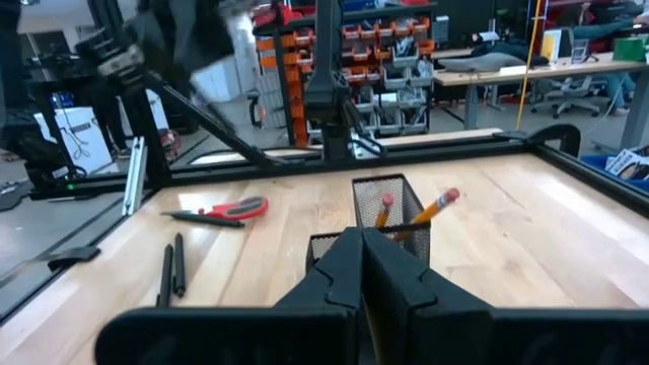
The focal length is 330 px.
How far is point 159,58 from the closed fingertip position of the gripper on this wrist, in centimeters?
25.1

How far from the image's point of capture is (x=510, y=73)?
6.557ft

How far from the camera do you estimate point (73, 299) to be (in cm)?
36.9

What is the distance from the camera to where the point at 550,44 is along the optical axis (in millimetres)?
2287

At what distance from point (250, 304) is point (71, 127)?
305.1 centimetres

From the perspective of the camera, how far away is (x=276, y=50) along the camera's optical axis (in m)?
2.40

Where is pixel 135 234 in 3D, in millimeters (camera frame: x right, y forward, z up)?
(-287, 493, -77)

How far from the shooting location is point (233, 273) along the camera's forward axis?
0.38m

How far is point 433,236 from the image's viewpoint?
1.325 feet

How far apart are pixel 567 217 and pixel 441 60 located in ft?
7.25

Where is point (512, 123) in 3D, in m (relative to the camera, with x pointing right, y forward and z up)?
(1.763, 3.089, 0.572)

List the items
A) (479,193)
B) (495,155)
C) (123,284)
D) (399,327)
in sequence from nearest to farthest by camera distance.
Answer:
(399,327)
(123,284)
(479,193)
(495,155)

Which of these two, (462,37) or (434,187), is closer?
(434,187)

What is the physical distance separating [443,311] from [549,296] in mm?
315

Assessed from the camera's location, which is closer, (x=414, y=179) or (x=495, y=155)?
(x=414, y=179)

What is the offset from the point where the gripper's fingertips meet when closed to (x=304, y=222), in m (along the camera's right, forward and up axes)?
(-0.041, 0.364, -0.037)

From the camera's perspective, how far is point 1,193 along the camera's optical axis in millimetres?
2911

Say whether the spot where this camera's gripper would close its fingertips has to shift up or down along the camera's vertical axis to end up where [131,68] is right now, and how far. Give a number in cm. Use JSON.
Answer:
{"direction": "up", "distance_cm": 12.8}

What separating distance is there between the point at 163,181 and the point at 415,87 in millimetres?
1730

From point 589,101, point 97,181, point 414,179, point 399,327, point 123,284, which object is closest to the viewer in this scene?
point 399,327

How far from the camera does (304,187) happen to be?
588mm

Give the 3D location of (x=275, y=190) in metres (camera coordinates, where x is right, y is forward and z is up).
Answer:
(-0.090, 0.588, -0.011)

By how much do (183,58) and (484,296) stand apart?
0.33 meters

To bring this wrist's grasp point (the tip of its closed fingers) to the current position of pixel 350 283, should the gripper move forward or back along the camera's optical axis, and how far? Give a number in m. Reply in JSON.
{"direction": "back", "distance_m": 0.041}

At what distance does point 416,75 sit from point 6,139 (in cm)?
191.0

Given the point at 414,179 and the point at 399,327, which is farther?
the point at 414,179

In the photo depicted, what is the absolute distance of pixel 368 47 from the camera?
201.1cm
